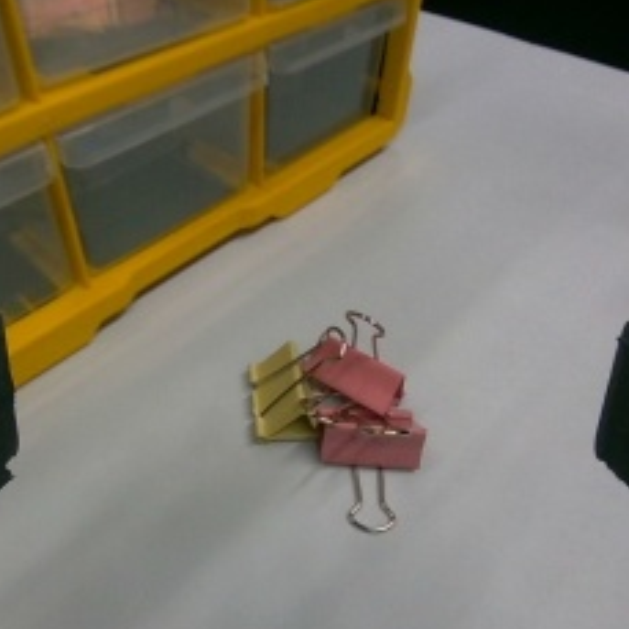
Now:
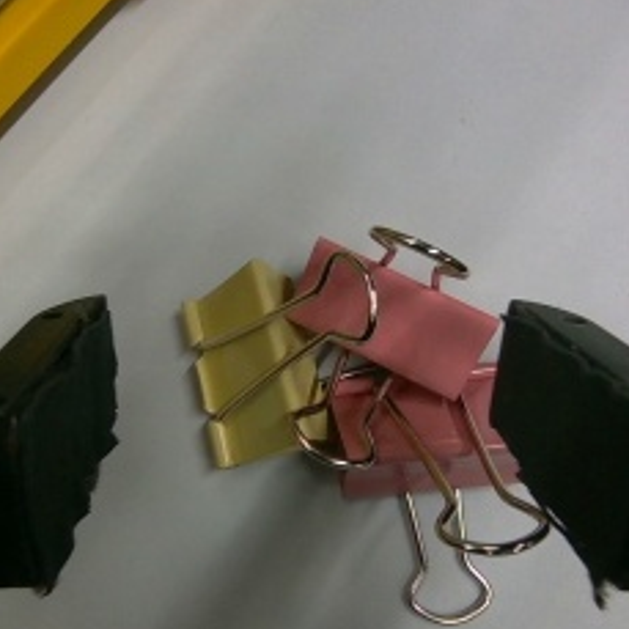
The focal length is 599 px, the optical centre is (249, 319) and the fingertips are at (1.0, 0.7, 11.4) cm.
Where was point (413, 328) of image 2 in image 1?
[363, 375]
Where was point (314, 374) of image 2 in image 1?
[313, 390]
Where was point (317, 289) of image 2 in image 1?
[319, 344]
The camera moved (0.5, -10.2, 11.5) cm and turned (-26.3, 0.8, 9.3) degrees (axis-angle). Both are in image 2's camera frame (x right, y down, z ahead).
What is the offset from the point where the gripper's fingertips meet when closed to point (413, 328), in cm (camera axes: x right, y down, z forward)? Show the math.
Match in image 1: (363, 375)
Lens distortion: small
Corrected for the turn = (363, 375) rotated by (26.3, -0.8, -9.3) degrees = (347, 70)
Parallax in y = 70 − 328 = -258 px
Pixels from centre = 70 − 319 = -249 px
Depth = (focal length × move down − pixels from centre × move ahead) / parallax = (599 × (-10.2) − (-249) × 11.5) / (-258) = (-6109.8 − (-2863.5)) / (-258) = -3246.3 / (-258) = 12.6 cm
Right of the camera = (x − centre x) × depth / focal length = (413 − 249) × 12.6 / 599 = 3.4 cm
Down from the camera = (y − centre y) × depth / focal length = (328 − 319) × 12.6 / 599 = 0.2 cm
Offset = (right, down, depth) − fingertips = (3.4, 0.2, 12.6) − (1.0, 0.7, 11.4) = (2.4, -0.5, 1.2) cm
If I closed now, would that point be between the fingertips? maybe
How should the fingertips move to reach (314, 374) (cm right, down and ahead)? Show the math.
Match in image 1: (313, 390)
Lens distortion: small
Corrected for the turn = (313, 390) rotated by (26.3, -0.8, -9.3) degrees = (296, 96)
Parallax in y = 96 − 374 = -278 px
Pixels from centre = 96 − 319 = -223 px
Depth = (focal length × move down − pixels from centre × move ahead) / parallax = (599 × (-10.2) − (-223) × 11.5) / (-278) = (-6109.8 − (-2564.5)) / (-278) = -3545.3 / (-278) = 12.8 cm
Right of the camera = (x − centre x) × depth / focal length = (314 − 249) × 12.8 / 599 = 1.4 cm
Down from the camera = (y − centre y) × depth / focal length = (374 − 319) × 12.8 / 599 = 1.2 cm
Offset = (right, down, depth) − fingertips = (1.4, 1.2, 12.8) − (1.0, 0.7, 11.4) = (0.4, 0.5, 1.4) cm
If I closed now, would that point be between the fingertips? maybe
